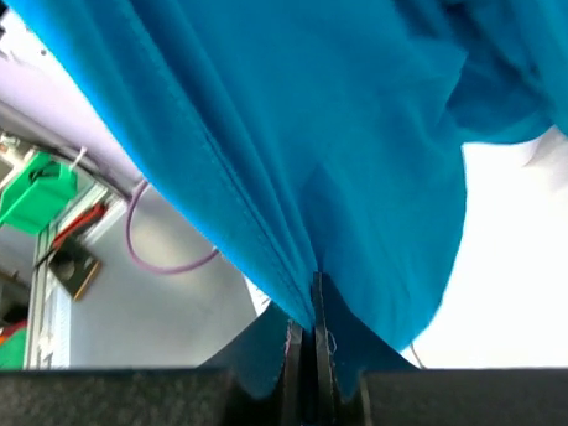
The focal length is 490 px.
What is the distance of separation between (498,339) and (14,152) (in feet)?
4.00

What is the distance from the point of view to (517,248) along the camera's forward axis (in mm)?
380

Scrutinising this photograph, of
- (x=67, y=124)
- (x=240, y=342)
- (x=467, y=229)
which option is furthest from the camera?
(x=67, y=124)

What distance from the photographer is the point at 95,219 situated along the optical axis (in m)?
0.91

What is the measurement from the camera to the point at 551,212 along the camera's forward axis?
37.6 centimetres

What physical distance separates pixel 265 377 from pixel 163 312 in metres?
0.61

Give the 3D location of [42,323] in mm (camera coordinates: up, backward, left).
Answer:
(-191, -854, 414)

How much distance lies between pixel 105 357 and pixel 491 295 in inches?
21.08

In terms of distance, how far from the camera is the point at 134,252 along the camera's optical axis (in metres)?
0.77

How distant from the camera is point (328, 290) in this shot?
122mm

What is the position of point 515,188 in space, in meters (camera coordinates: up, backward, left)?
(0.021, -0.405, -0.200)

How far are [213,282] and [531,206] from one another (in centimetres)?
38.2

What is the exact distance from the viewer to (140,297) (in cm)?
70.4

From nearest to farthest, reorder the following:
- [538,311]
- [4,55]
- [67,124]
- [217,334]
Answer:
[538,311] → [4,55] → [217,334] → [67,124]

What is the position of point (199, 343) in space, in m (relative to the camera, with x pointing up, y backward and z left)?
(-0.154, -0.577, 0.099)

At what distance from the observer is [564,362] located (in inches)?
12.65

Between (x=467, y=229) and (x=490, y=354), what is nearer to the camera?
(x=490, y=354)

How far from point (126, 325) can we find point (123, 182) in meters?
0.28

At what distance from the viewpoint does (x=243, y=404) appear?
4.1 centimetres

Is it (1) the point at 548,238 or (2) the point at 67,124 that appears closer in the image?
(1) the point at 548,238

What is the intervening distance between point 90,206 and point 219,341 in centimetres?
48.5

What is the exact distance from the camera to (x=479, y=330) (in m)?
0.37

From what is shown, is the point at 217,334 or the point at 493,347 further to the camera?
the point at 217,334
